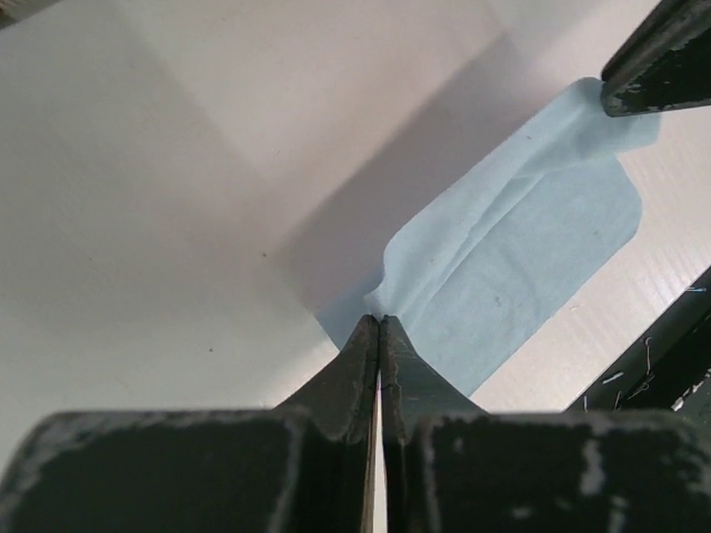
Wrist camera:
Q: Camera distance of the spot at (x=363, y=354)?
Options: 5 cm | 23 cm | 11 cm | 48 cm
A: 11 cm
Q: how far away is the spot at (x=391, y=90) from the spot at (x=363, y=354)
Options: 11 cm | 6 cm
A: 11 cm
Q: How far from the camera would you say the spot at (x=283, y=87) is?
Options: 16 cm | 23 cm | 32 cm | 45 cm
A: 16 cm
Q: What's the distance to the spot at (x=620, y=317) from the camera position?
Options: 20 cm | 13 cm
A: 20 cm
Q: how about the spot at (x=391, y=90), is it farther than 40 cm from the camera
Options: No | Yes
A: No
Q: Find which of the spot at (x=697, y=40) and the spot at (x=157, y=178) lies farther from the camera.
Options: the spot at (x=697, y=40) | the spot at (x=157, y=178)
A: the spot at (x=157, y=178)
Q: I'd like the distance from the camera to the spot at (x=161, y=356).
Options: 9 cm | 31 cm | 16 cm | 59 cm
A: 16 cm
